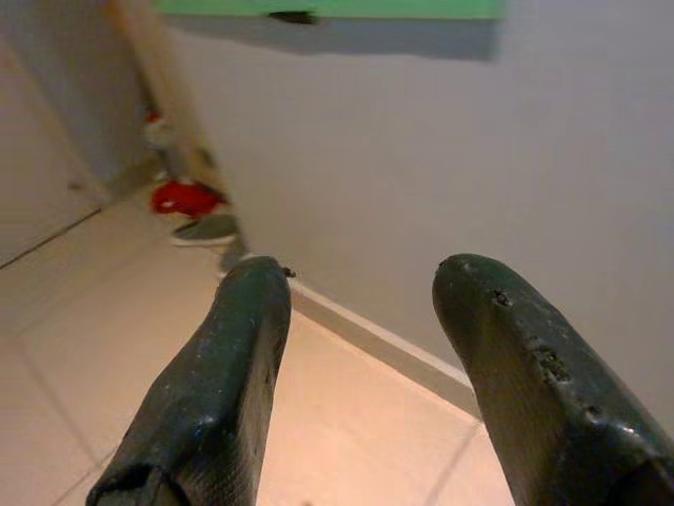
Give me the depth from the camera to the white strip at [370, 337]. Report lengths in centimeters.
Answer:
84.5 cm.
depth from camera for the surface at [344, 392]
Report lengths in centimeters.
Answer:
84.3 cm.
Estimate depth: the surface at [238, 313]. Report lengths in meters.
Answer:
0.069 m.
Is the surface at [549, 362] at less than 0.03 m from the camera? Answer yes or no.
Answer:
No.
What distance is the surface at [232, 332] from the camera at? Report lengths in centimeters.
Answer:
6.6 cm.
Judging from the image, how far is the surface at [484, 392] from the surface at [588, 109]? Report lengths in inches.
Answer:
14.1 in.
